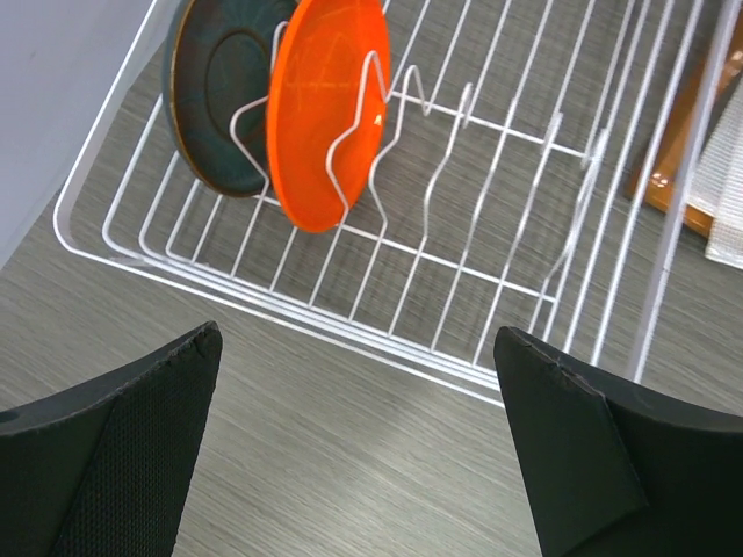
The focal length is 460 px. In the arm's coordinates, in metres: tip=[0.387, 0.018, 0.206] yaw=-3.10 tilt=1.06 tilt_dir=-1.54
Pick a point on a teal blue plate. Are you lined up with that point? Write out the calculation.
Teal blue plate: at (219, 99)
Going straight down, the gripper lands at: (361, 353)
Gap right in the picture ≈ -0.087 m
Gap up in the picture ≈ 0.150 m
Picture right, in the arm's axes = (cos(yaw), sin(yaw)) = (cos(-3.10), sin(-3.10)) = (-0.999, -0.042)
Picture up, in the arm's axes = (-sin(yaw), cos(yaw)) = (0.042, -0.999)
Move = gap right · picture right + gap up · picture up = -0.087 · (-0.999, -0.042) + 0.150 · (0.042, -0.999) = (0.093, -0.146) m
Target = tip + move = (0.387, 0.018) + (0.093, -0.146) = (0.480, -0.128) m
Distance to move = √(0.093² + (-0.146)²) = 0.173 m
Lined up (within 0.02 m)? 0.173 ≥ 0.02, so no
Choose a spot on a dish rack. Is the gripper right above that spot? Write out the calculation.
Dish rack: at (511, 238)
Going straight down, the gripper lands at: (361, 353)
Gap right in the picture ≈ 0.113 m
Gap up in the picture ≈ 0.086 m
Picture right, in the arm's axes = (cos(yaw), sin(yaw)) = (cos(-3.10), sin(-3.10)) = (-0.999, -0.042)
Picture up, in the arm's axes = (-sin(yaw), cos(yaw)) = (0.042, -0.999)
Move = gap right · picture right + gap up · picture up = 0.113 · (-0.999, -0.042) + 0.086 · (0.042, -0.999) = (-0.109, -0.091) m
Target = tip + move = (0.387, 0.018) + (-0.109, -0.091) = (0.278, -0.073) m
Distance to move = √((-0.109)² + (-0.091)²) = 0.142 m
Lined up (within 0.02 m)? 0.142 ≥ 0.02, so no
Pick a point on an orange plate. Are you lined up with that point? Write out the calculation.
Orange plate: at (324, 106)
Going straight down, the gripper lands at: (361, 353)
Gap right in the picture ≈ -0.023 m
Gap up in the picture ≈ 0.145 m
Picture right, in the arm's axes = (cos(yaw), sin(yaw)) = (cos(-3.10), sin(-3.10)) = (-0.999, -0.042)
Picture up, in the arm's axes = (-sin(yaw), cos(yaw)) = (0.042, -0.999)
Move = gap right · picture right + gap up · picture up = -0.023 · (-0.999, -0.042) + 0.145 · (0.042, -0.999) = (0.029, -0.144) m
Target = tip + move = (0.387, 0.018) + (0.029, -0.144) = (0.416, -0.126) m
Distance to move = √(0.029² + (-0.144)²) = 0.147 m
Lined up (within 0.02 m)? 0.147 ≥ 0.02, so no
